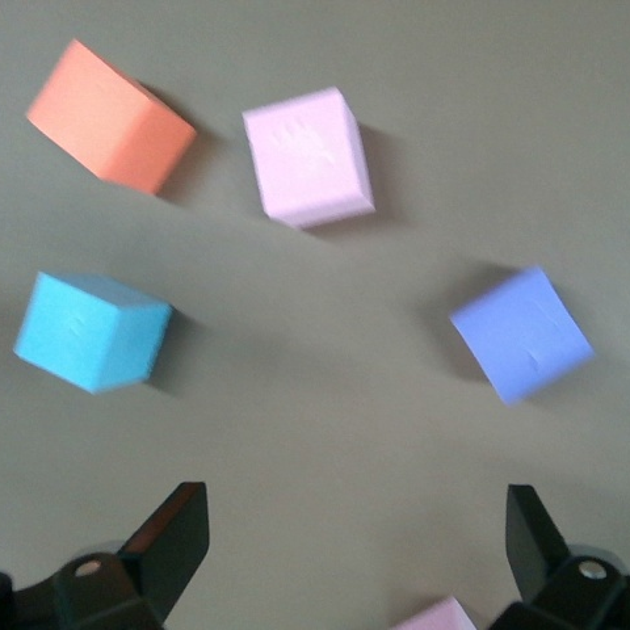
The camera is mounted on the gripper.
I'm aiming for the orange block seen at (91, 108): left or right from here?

left

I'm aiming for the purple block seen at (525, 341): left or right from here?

right

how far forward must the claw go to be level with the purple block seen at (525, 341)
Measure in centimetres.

13.6

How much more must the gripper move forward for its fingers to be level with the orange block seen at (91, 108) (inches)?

6.6

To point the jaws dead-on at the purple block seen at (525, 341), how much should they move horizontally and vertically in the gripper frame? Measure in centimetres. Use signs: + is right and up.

(9.0, 3.8)

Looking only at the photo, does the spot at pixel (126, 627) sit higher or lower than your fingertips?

lower

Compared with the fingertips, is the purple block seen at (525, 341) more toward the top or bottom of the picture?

top

